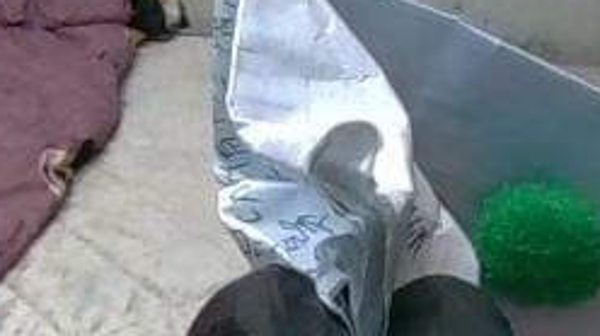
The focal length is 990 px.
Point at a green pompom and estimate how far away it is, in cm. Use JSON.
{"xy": [545, 240], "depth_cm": 13.6}
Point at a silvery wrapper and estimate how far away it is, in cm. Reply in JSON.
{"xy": [366, 109], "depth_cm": 10.2}
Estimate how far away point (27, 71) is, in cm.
116.3
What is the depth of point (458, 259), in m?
0.11
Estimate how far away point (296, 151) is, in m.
0.10
